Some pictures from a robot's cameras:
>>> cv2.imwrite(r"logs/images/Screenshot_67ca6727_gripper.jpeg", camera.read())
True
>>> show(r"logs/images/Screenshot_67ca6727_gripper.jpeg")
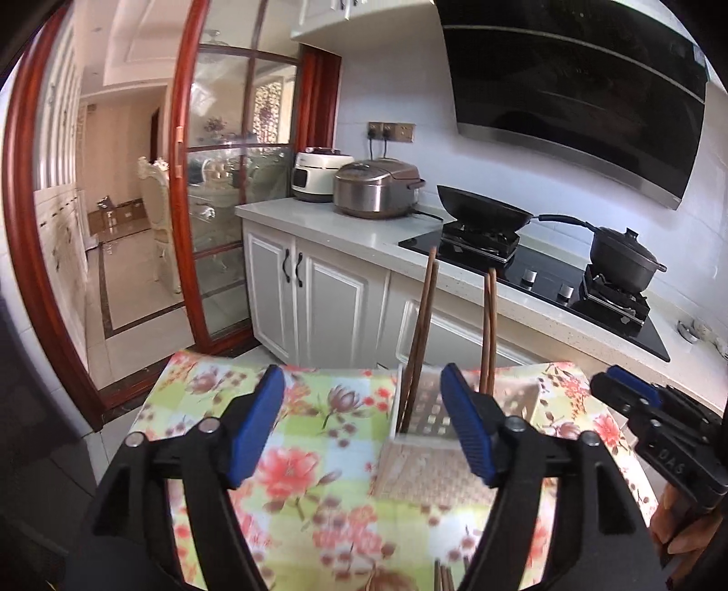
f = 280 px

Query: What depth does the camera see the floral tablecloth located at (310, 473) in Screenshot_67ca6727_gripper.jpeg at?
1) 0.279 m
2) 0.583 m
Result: 1
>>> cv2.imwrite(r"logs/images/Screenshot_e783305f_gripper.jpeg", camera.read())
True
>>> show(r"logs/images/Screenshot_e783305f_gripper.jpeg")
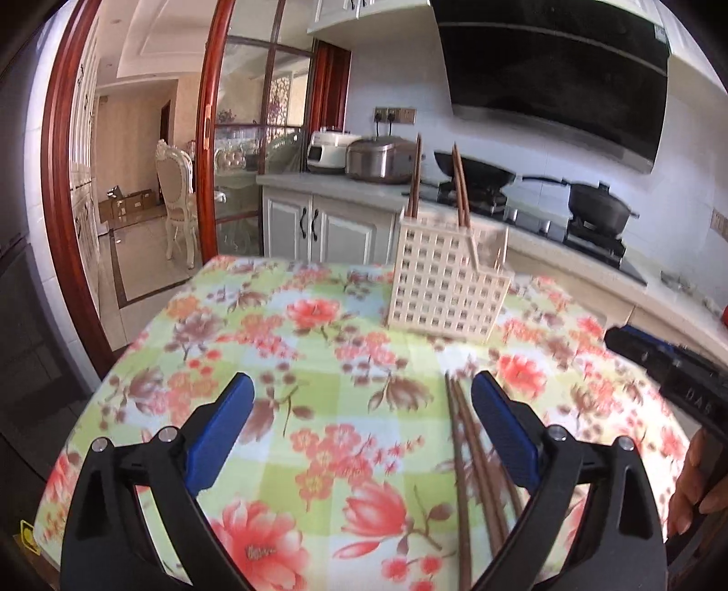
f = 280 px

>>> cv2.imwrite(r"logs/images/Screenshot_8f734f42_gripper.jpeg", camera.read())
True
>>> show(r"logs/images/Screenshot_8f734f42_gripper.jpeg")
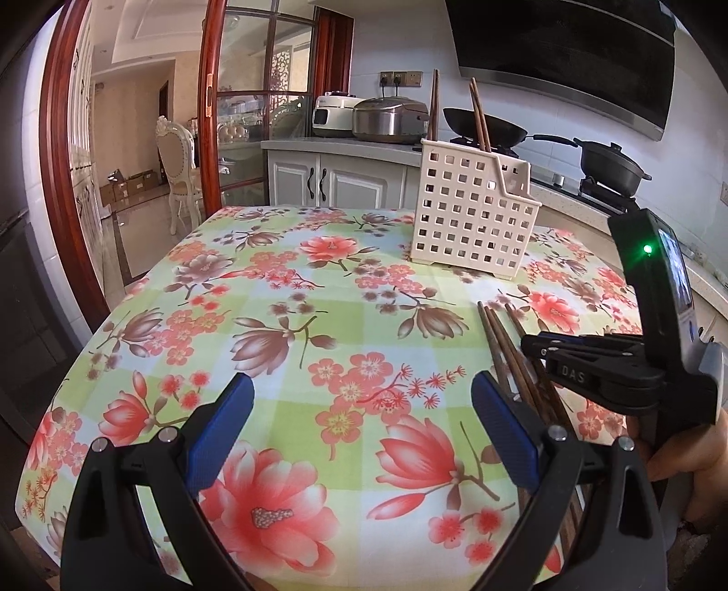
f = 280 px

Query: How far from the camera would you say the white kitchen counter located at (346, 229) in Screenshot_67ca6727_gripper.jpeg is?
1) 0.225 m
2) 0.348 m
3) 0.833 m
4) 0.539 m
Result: 3
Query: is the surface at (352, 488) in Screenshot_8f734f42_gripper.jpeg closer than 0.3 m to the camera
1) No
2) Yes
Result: 2
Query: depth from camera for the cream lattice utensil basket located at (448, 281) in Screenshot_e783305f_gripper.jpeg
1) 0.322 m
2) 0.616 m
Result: 1
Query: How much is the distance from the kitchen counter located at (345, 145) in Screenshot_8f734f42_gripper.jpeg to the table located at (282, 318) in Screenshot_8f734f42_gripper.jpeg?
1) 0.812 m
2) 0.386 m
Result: 1
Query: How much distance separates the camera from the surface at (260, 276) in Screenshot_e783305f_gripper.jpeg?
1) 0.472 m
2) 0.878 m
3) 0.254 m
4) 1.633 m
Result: 1
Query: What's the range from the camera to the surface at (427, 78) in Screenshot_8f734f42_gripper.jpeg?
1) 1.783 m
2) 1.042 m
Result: 2
